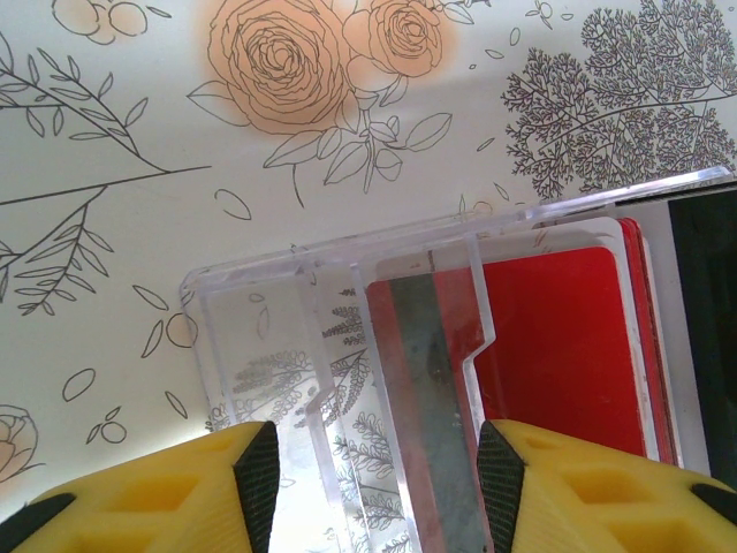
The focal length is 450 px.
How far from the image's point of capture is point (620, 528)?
0.057 meters

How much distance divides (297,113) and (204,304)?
58 mm

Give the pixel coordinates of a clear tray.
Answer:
(265, 311)

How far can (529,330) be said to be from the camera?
0.305ft

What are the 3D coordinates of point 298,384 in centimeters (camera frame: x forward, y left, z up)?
(12.4, 2.0, -3.0)

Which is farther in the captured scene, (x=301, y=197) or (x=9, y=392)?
(x=301, y=197)

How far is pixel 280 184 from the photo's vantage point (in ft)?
0.401

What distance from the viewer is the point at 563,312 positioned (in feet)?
0.291

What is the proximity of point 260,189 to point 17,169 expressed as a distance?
5.3 cm

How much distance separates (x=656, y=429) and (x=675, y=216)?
42 millimetres

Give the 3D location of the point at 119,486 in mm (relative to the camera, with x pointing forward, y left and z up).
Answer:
(65, 37, -31)

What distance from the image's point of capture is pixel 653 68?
19.0 cm

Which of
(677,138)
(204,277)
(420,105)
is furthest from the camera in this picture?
(677,138)

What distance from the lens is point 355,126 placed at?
132 millimetres

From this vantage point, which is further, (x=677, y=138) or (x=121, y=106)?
(x=677, y=138)

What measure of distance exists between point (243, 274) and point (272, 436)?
0.150 ft

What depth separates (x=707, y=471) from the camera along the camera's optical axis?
0.090 meters

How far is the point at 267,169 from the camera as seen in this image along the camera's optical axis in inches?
4.75
